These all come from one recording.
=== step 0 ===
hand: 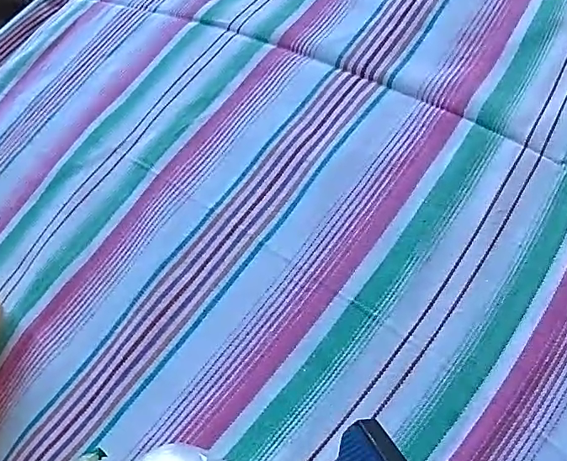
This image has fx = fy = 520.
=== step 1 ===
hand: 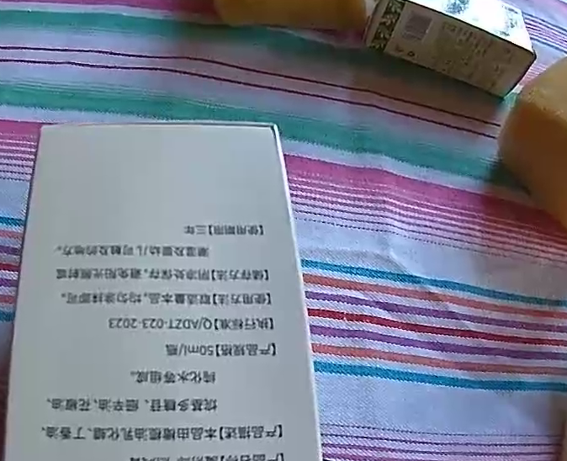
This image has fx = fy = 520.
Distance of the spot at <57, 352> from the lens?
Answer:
7.5 cm
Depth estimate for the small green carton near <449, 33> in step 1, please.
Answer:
19.2 cm
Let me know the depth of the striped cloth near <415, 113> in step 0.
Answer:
22.5 cm
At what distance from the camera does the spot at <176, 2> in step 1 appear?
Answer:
20.1 cm
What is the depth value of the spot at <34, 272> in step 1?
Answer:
8.0 cm
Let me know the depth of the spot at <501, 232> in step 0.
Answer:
18.6 cm
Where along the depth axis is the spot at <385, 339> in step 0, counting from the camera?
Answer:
17.9 cm
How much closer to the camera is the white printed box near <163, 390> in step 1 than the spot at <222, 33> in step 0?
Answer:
21.4 cm
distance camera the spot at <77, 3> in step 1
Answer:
19.0 cm
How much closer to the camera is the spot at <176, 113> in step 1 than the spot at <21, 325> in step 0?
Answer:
5.7 cm
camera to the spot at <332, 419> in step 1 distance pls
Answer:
12.8 cm
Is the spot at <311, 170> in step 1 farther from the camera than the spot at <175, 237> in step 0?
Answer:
no
